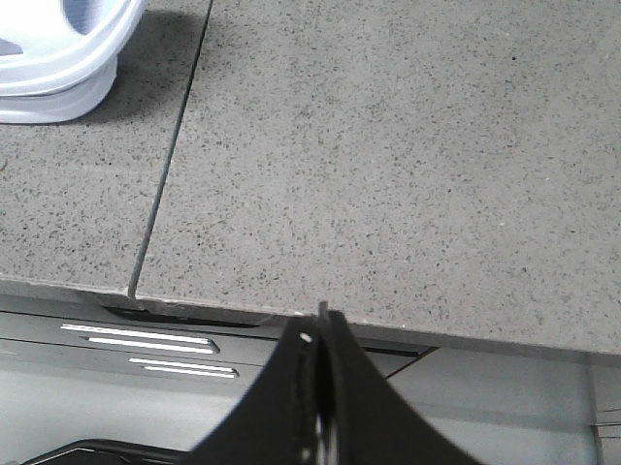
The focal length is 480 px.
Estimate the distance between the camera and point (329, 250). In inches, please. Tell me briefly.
Around 11.6 in.
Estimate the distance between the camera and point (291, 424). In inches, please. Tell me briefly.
Around 2.8 in.
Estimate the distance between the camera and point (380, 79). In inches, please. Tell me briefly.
Around 13.9 in.
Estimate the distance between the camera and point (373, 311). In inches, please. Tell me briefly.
Around 11.0 in.
